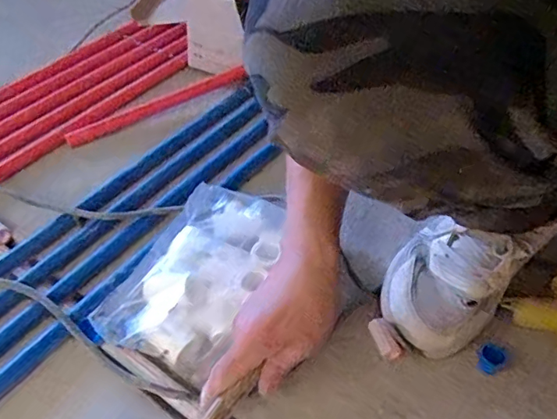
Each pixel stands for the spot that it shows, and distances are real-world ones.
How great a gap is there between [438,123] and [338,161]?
0.151 feet

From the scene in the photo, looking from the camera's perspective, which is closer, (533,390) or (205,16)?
(533,390)

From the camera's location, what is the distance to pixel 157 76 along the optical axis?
832 millimetres

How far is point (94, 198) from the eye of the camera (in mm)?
637

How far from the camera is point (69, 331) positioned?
1.678 ft

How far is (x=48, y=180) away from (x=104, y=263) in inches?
6.38

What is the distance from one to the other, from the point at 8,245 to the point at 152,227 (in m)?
0.182

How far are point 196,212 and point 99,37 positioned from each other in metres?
0.476

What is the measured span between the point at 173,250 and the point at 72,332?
13.0cm

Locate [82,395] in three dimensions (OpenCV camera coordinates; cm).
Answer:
(-18.7, 17.7, 47.7)

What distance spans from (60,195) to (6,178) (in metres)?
0.096

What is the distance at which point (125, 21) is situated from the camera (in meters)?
0.907

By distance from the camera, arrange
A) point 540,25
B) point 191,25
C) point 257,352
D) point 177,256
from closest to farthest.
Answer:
point 540,25
point 257,352
point 177,256
point 191,25

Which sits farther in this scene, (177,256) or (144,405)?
(177,256)

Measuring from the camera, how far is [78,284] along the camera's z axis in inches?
21.92

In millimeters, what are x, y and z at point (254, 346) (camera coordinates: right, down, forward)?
(-19, 111, 406)

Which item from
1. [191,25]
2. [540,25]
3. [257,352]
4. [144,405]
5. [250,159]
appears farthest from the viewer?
[191,25]

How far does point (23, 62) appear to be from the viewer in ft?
3.910

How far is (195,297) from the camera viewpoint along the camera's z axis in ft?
1.643

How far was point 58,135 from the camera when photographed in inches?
28.62

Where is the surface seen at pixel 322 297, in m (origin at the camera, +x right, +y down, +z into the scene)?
(0.037, 0.074, 0.424)

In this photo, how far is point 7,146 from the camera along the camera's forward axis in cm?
70.9

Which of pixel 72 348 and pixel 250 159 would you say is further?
pixel 250 159
